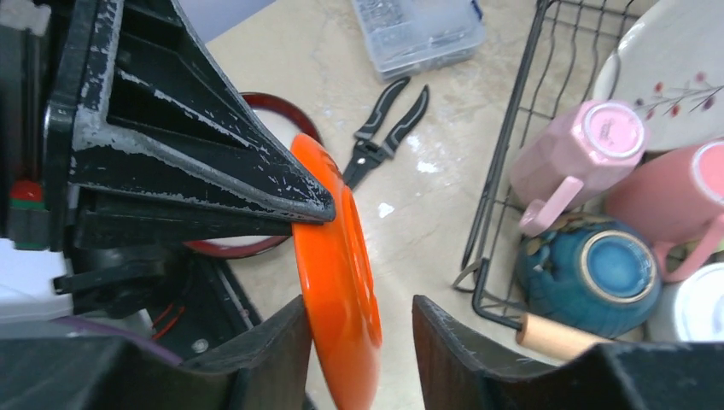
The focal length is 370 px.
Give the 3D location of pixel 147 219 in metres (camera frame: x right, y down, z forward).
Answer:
(-0.069, 0.003, 0.114)

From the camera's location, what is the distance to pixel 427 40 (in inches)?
17.14

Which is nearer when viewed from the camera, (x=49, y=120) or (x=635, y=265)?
(x=49, y=120)

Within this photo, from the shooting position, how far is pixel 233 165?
0.12 metres

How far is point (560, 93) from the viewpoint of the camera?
1.454ft

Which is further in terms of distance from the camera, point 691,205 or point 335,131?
point 335,131

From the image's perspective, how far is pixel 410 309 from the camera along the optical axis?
15.46 inches

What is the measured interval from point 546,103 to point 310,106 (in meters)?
0.29

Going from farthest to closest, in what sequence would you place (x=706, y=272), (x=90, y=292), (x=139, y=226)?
1. (x=706, y=272)
2. (x=90, y=292)
3. (x=139, y=226)

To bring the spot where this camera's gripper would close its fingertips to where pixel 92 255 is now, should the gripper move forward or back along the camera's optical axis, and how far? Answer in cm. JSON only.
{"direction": "forward", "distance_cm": 12.9}

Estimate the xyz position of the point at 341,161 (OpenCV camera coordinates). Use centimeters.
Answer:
(-3.2, -5.7, 44.1)

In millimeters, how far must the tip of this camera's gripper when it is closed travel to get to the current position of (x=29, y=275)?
252

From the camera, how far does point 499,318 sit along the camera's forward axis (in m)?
0.21

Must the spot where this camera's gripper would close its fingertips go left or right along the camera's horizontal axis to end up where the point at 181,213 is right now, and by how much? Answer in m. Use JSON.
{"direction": "left", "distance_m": 0.057}

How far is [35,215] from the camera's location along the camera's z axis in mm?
100

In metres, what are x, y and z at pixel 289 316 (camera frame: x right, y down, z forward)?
(-0.024, 0.032, 0.110)

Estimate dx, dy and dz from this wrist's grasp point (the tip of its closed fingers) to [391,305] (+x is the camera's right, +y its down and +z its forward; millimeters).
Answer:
(27, 66, 250)

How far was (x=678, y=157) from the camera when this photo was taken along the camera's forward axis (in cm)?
30.2

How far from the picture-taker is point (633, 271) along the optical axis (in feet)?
0.99

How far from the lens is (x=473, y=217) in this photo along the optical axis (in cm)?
41.7

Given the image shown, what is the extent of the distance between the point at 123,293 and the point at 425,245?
0.28m

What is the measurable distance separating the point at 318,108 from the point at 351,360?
0.38 m

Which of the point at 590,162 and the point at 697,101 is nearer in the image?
the point at 590,162

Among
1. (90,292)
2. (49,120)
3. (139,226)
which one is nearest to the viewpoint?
(49,120)

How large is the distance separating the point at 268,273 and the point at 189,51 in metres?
0.32

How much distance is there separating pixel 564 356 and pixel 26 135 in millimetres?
234

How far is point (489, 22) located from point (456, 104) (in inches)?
5.17
